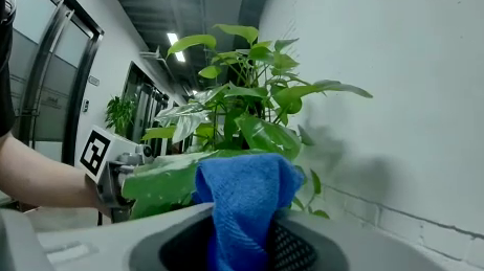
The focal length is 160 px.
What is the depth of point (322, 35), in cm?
67.4
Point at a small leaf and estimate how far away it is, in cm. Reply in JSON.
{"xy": [210, 72], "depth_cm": 54.7}
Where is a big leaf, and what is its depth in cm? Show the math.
Pixel: (260, 134)
Endpoints: (239, 127), (299, 149)
Size in pixels = sqrt((299 - 239)**2 + (149 - 127)**2) = 64 px
True size ~ 12.6 cm
Distance from the camera = focal length * true size / size in pixels = 160 * 12.6 / 64 = 31.5 cm
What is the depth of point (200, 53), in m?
3.717
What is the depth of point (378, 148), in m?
0.362
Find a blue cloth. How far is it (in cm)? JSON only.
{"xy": [246, 187], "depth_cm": 8.5}
